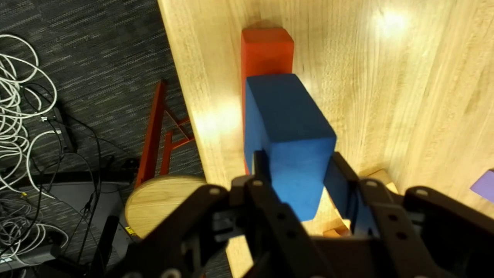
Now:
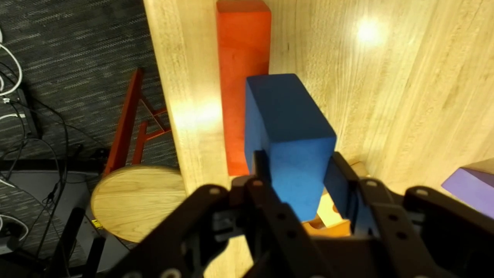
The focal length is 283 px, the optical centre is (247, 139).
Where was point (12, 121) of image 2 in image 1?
[50, 137]
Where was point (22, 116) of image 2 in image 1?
[58, 132]
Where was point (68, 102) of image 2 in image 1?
[99, 116]
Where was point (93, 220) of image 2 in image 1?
[127, 227]
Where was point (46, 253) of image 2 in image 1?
[86, 258]
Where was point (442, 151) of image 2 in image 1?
[468, 155]
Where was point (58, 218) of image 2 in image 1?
[95, 226]
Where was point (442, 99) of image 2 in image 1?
[463, 104]
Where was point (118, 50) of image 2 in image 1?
[142, 64]
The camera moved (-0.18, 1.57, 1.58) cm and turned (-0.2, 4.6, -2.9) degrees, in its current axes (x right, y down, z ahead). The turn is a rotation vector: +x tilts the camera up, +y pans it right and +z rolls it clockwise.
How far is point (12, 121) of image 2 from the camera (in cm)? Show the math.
Match in image 1: (50, 137)
Lens distortion: small
Without the rotation = (50, 137) rotated by (0.2, -4.6, 2.9) degrees = (15, 125)
Disparity in y = 125 - 121 = 4 px, too small to triangulate
Depth by eye ≈ 127.0 cm
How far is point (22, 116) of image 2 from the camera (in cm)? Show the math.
Match in image 1: (58, 132)
Lens distortion: small
Without the rotation = (58, 132) rotated by (0.2, -4.6, 2.9) degrees = (24, 120)
Disparity in y = 120 - 116 = 4 px, too small to triangulate
Depth by eye ≈ 125.2 cm
